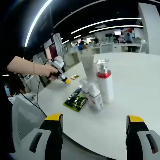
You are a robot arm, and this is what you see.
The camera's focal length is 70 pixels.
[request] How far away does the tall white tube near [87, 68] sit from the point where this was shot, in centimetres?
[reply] 22.8 centimetres or so.
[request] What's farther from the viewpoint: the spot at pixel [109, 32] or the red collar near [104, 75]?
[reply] The spot at pixel [109, 32] is the more distant one.
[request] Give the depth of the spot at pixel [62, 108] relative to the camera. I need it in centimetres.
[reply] I'd estimate 31.1 centimetres.
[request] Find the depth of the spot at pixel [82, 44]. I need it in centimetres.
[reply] 289.2 centimetres from the camera.
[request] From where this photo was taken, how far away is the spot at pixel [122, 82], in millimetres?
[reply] Estimated at 321 millimetres.
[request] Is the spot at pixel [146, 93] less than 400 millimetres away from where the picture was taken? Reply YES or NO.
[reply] YES.
